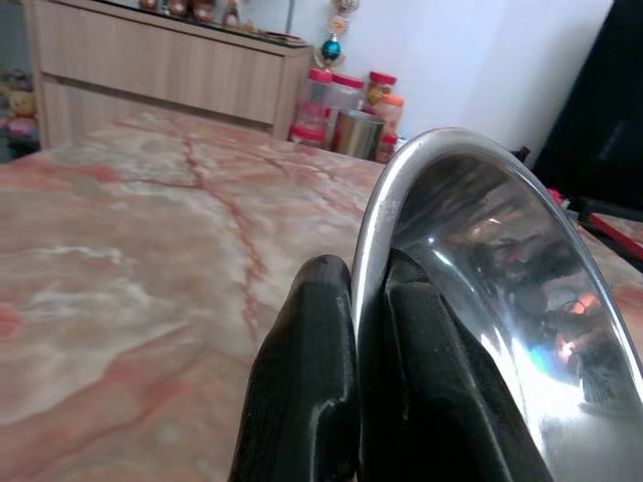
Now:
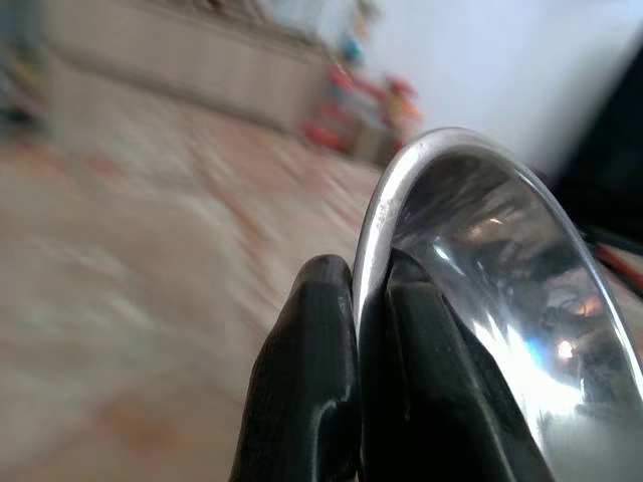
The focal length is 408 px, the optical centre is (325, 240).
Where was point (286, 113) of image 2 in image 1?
[270, 111]
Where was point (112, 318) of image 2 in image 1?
[120, 302]
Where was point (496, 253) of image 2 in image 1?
moved
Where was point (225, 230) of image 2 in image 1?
[218, 221]
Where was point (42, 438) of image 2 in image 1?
[70, 401]
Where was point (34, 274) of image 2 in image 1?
[45, 269]
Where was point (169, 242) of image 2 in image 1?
[166, 234]
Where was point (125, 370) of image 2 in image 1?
[136, 344]
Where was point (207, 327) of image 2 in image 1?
[208, 305]
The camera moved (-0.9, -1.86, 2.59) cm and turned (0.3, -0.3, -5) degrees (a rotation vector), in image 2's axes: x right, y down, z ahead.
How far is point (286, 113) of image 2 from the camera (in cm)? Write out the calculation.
Same point in image 1: (270, 111)
Lens distortion: small
Corrected for the turn = (270, 111) rotated by (-0.3, 0.3, 5) degrees = (284, 109)
Shift in y = 109 − 113 = -4 px, too small to triangulate
Depth by eye ≈ 89.5 cm
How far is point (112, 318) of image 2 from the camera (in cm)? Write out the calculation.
Same point in image 1: (120, 302)
Lens distortion: small
Corrected for the turn = (120, 302) rotated by (-0.3, 0.3, 5) degrees = (118, 286)
Shift in y = 286 − 318 = -32 px
Pixels from centre = 286 − 240 = 46 px
Depth = (focal length × move down − pixels from centre × move ahead) / shift = (408 × (-1.86) − 46 × 2.59) / (-32) = (-758.88 − 119.14) / (-32) = -878.02 / (-32) = 27.4 cm
